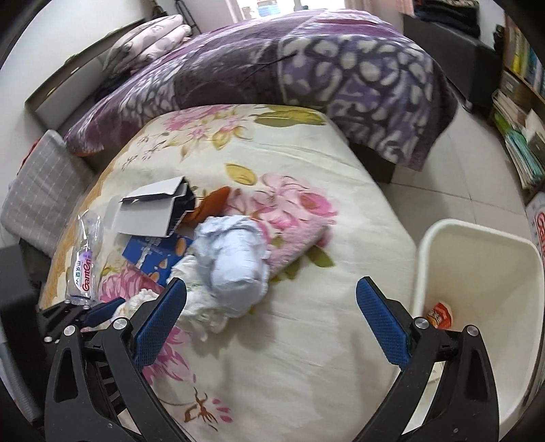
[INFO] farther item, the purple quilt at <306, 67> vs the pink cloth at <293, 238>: The purple quilt.
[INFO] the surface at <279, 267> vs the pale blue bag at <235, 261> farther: The surface at <279, 267>.
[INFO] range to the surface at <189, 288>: 14.1 cm.
